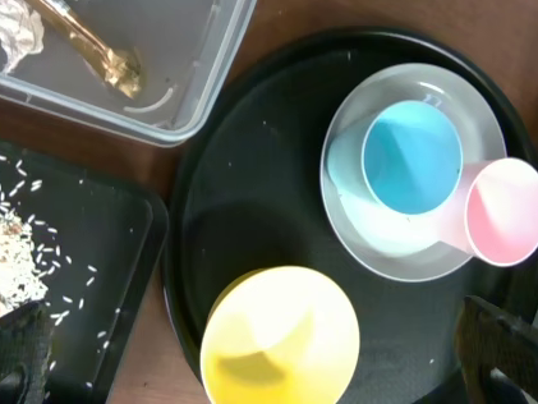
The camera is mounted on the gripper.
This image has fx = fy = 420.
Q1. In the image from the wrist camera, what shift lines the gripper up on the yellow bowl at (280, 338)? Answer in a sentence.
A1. In its own frame, the gripper should go toward the yellow bowl at (280, 338) by 1.9 centimeters right and 20.0 centimeters down.

